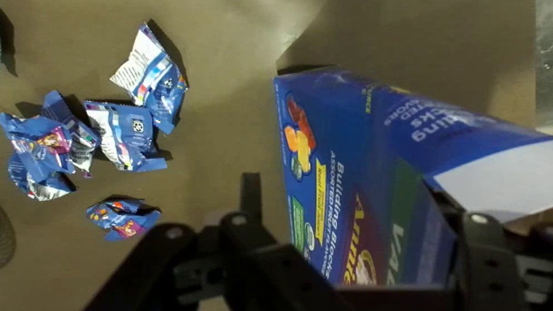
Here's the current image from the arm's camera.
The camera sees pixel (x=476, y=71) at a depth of 355 mm.
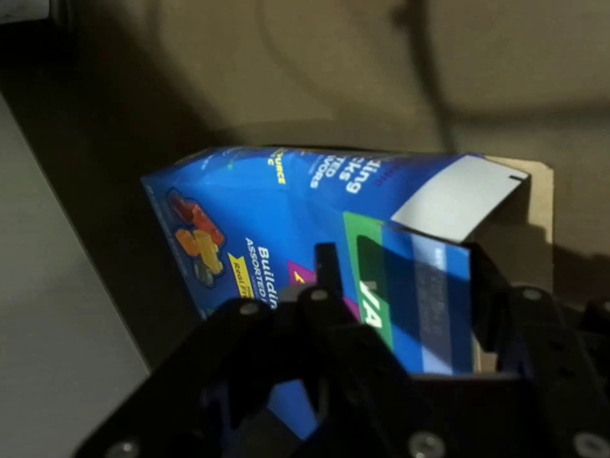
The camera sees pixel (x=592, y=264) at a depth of 171 mm.
